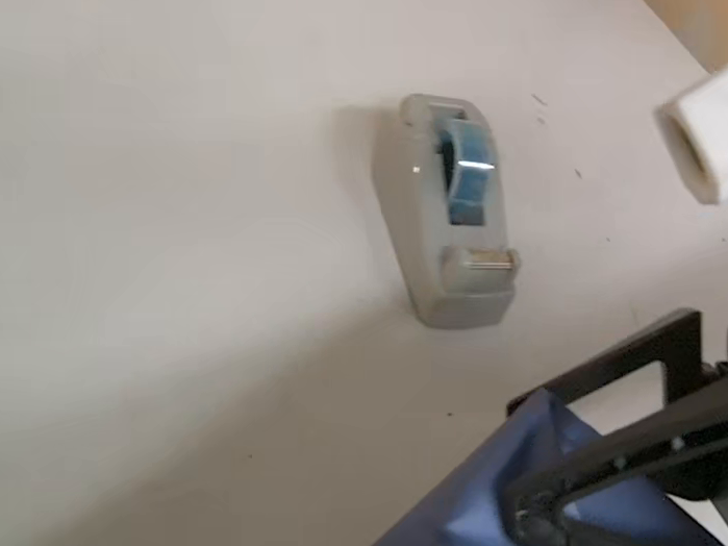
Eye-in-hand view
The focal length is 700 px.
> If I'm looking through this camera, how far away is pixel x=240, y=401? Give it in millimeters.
316
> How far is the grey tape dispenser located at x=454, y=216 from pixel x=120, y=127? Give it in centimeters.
17.3
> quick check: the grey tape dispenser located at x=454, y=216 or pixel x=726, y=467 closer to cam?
pixel x=726, y=467
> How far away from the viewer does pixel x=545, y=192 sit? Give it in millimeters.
453
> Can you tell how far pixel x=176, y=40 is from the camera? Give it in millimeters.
436
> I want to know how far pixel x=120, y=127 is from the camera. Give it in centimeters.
38.8
